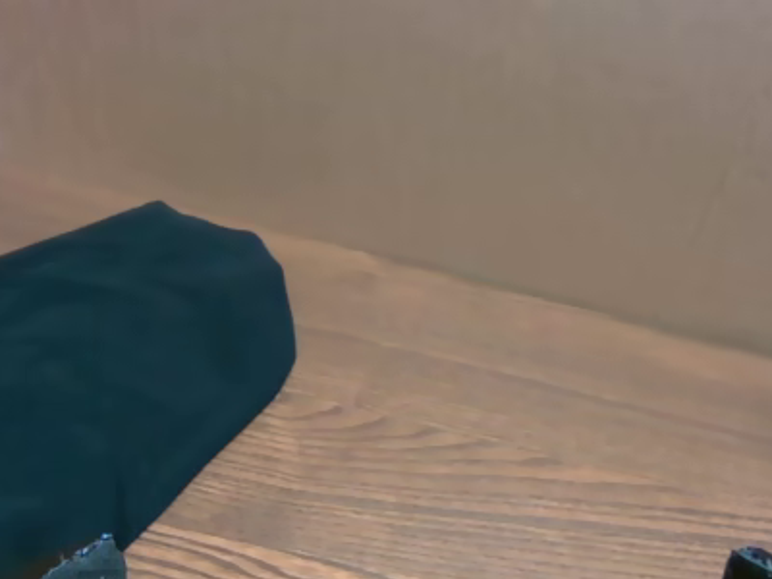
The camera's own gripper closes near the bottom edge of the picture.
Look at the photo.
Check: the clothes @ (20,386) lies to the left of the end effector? Yes.
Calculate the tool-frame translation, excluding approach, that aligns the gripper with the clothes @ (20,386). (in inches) The gripper should go 8.3 in to the left and 3.4 in down.
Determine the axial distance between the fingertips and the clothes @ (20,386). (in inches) I'd say 8.2 in.
